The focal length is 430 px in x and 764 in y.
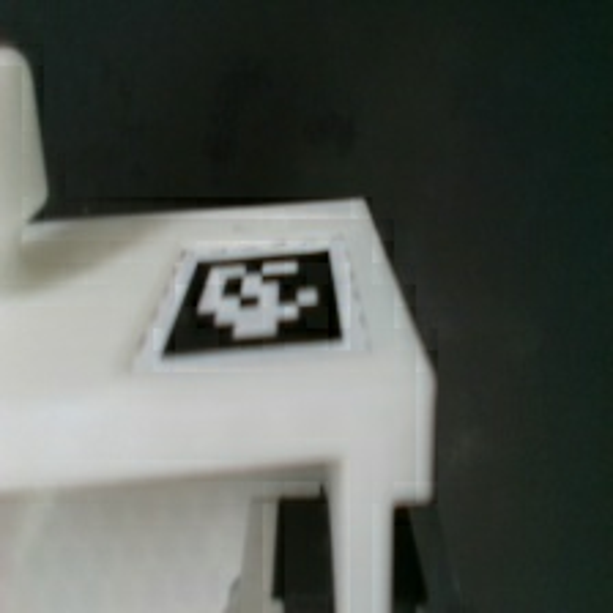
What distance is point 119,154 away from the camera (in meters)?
0.12

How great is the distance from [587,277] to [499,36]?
0.05 meters

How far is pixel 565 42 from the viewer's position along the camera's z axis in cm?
12.3

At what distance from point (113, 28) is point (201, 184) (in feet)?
0.10

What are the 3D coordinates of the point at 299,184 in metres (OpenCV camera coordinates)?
(-0.003, -0.019, 0.127)

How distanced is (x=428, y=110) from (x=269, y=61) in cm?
4.6

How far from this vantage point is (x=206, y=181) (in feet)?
0.41

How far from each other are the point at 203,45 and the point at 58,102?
41 mm

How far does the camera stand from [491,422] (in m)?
0.15

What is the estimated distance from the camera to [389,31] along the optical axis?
0.12 m

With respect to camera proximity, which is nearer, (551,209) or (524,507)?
(551,209)

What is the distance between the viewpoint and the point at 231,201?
12.8 centimetres

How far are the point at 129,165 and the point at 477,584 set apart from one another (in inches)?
5.73

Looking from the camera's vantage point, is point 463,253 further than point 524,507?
No

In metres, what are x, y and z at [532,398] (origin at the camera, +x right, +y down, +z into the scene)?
(0.075, 0.018, 0.147)

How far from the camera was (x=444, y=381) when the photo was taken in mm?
144

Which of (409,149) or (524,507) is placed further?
(524,507)

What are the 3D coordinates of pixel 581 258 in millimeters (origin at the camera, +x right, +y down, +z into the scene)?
(86, -8, 137)

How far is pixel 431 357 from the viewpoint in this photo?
0.14 meters

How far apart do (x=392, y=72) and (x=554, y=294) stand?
0.07m

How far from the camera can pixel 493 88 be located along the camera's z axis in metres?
0.12
